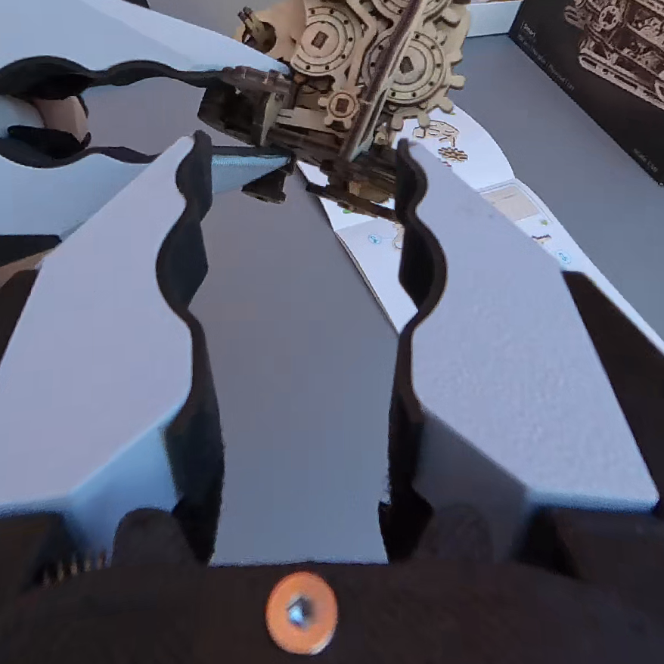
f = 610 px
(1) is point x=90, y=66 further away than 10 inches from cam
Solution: No.
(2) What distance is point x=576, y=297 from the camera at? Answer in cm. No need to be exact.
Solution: 9 centimeters.
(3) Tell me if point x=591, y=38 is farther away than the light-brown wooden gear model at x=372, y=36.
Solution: Yes.
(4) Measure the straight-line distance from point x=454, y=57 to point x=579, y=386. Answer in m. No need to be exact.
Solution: 0.10 meters.
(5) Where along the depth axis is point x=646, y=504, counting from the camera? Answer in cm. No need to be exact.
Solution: 7 centimeters.
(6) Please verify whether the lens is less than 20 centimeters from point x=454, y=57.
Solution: Yes.
